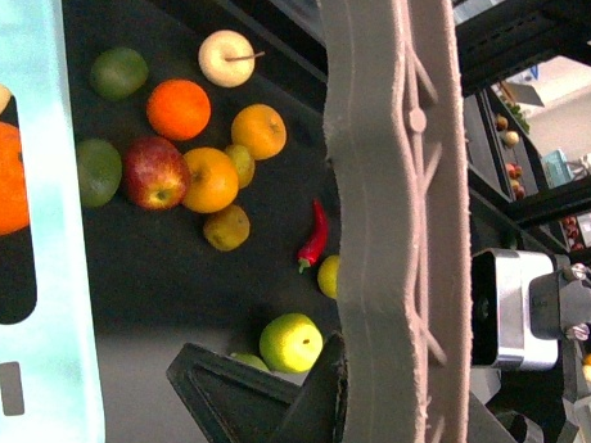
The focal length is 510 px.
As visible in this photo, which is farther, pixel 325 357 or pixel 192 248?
pixel 192 248

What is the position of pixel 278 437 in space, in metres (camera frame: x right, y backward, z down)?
(-0.002, -0.068, 0.029)

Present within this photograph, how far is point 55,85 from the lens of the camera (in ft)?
0.75

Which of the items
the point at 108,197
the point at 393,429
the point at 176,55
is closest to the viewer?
the point at 393,429

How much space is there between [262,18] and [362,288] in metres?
0.92

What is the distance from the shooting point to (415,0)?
0.218 ft

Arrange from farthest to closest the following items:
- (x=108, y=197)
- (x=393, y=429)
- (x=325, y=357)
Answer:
(x=108, y=197) → (x=325, y=357) → (x=393, y=429)

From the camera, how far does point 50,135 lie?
22.2cm

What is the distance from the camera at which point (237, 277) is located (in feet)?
2.28

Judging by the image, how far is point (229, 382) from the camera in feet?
0.58

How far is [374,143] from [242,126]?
71.1 cm

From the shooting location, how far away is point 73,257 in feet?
0.70

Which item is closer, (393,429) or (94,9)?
(393,429)

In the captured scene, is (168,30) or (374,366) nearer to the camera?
(374,366)

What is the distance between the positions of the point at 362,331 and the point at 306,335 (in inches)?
24.30

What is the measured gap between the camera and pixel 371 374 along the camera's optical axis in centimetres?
6.3

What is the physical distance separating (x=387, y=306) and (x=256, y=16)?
91.9 cm

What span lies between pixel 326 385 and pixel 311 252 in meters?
0.73

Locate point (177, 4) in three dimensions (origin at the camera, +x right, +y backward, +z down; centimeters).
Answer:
(-16.7, -75.4, -31.0)

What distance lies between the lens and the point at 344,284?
2.61 inches

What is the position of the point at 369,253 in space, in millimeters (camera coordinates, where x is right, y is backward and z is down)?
(9, -64, 4)

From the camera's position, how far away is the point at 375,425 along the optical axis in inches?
2.42

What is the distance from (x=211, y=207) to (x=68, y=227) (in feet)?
1.45
